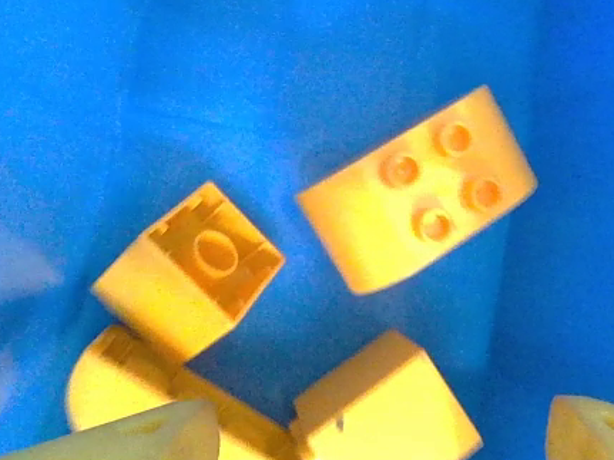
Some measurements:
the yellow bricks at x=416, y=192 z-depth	13.8 centimetres
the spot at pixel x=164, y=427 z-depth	8.2 centimetres
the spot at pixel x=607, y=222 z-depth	13.5 centimetres
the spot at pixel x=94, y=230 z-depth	16.4 centimetres
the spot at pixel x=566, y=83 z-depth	16.2 centimetres
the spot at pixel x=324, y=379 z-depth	17.2 centimetres
